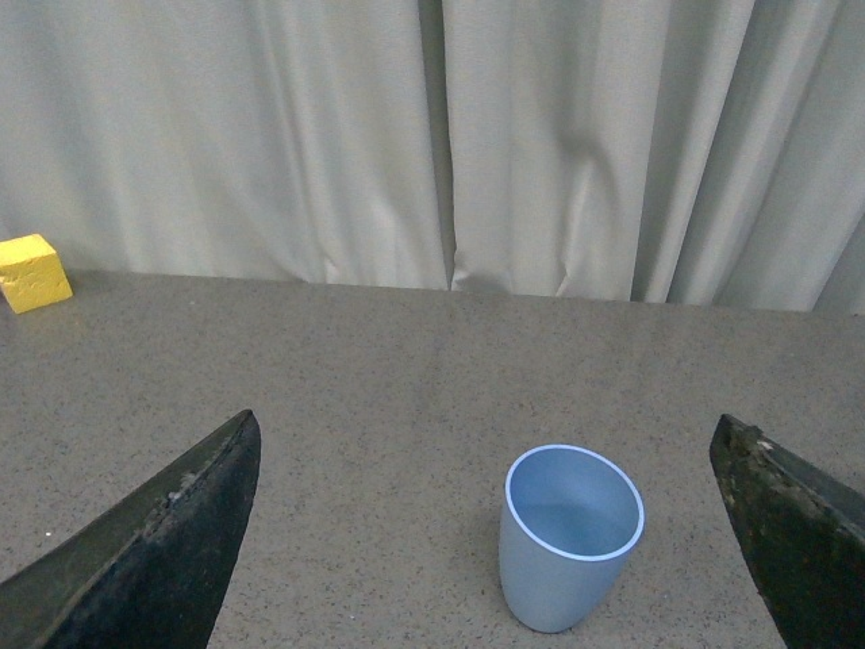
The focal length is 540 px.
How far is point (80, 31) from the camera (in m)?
0.523
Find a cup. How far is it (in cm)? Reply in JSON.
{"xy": [568, 537], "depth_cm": 36.0}
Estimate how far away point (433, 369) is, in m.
0.569
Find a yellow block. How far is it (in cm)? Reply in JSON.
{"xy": [34, 271], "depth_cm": 60.1}
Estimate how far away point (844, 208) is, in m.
0.633
